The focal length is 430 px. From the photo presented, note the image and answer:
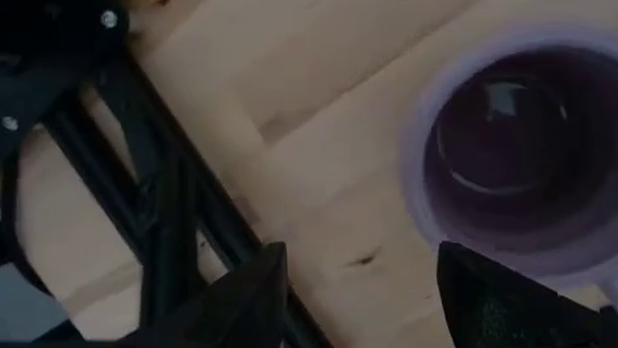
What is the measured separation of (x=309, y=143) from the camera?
0.264 metres

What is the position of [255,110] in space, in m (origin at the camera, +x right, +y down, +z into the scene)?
(-0.033, -0.039, 0.270)

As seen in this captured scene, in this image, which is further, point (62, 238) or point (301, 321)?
point (62, 238)

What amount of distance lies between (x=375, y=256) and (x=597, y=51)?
17.9 centimetres

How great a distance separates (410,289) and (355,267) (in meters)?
0.038

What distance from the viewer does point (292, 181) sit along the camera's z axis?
0.898ft

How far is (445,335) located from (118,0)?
30.0 cm

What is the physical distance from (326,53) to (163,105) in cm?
11.3

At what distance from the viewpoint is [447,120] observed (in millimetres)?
230

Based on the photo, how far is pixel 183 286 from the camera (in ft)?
0.708

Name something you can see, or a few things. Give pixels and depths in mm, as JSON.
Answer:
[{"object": "purple mug", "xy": [550, 146], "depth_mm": 217}]

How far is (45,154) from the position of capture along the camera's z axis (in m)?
0.319

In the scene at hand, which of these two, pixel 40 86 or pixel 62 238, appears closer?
pixel 40 86

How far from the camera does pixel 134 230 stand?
0.307m

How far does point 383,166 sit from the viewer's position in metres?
0.252

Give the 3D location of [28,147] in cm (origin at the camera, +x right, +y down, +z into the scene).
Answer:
(-20.8, -1.9, 32.4)

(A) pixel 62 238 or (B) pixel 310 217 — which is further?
(A) pixel 62 238

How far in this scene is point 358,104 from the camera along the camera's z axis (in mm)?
249
